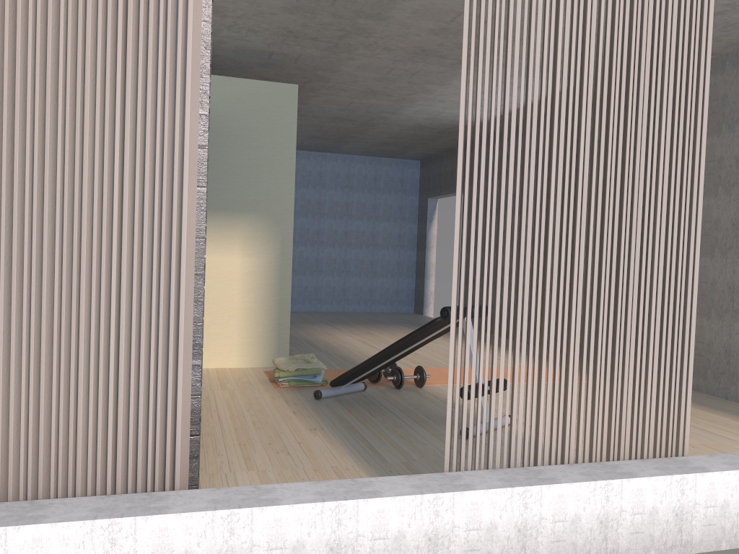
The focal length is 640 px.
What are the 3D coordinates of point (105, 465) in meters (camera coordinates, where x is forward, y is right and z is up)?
(2.03, -0.84, -0.60)

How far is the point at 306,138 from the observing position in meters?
9.74

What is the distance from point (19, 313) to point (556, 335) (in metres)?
1.88

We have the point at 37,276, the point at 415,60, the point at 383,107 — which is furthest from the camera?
the point at 383,107

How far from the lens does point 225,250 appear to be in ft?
18.2

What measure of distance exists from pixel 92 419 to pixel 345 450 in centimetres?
165

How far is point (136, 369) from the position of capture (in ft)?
6.67

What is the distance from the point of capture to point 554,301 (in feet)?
8.04

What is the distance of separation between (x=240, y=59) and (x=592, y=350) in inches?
177

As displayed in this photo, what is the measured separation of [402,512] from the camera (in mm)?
2086

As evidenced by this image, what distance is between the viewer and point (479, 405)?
238 centimetres

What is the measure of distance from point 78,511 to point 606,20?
8.26 ft

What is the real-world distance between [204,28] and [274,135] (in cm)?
311

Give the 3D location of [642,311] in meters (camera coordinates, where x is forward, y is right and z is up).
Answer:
(2.57, 1.10, -0.14)

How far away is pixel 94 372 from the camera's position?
1991 mm

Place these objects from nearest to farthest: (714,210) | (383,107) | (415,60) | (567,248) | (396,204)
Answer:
(567,248) → (714,210) → (415,60) → (383,107) → (396,204)

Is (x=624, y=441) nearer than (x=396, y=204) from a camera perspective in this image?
Yes

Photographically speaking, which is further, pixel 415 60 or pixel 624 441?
pixel 415 60

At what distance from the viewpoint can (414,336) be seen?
4.02 meters

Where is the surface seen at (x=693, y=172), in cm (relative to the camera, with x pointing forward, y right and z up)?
(263, 133, 43)

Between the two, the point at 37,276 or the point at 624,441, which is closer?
the point at 37,276

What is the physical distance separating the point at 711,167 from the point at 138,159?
15.9ft

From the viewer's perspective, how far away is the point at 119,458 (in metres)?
2.02
